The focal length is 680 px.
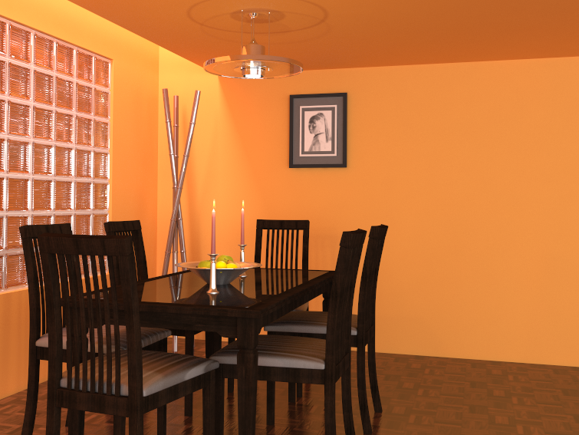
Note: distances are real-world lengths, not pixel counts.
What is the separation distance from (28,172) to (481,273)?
8.27 feet

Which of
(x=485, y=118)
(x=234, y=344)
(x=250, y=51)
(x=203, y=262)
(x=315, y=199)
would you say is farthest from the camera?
(x=315, y=199)

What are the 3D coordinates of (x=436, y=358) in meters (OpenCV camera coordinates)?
(0.85, 0.81, 3.98)

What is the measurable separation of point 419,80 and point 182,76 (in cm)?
154

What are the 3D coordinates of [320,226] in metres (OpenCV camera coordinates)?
(0.19, 0.06, 4.19)

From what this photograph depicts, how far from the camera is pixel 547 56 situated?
379 cm

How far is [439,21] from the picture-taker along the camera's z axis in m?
3.07

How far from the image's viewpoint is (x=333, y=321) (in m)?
2.12

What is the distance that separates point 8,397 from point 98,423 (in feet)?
1.97

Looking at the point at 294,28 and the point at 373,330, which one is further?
the point at 294,28

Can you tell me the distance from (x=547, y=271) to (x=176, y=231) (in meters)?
2.16

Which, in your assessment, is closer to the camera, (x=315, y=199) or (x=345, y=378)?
(x=345, y=378)

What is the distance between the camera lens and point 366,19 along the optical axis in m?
3.03

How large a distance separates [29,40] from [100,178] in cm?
91

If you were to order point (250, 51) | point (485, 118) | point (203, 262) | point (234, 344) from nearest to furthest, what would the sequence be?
point (234, 344)
point (203, 262)
point (250, 51)
point (485, 118)

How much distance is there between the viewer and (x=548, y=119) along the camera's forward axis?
3.84 m

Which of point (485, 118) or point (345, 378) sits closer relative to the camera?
point (345, 378)

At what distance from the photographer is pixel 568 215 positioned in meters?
3.82

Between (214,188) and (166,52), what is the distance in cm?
97

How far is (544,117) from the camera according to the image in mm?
3842

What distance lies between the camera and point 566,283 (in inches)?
151

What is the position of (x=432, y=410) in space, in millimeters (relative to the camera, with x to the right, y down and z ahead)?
(615, 829, 2976)

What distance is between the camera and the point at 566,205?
382cm
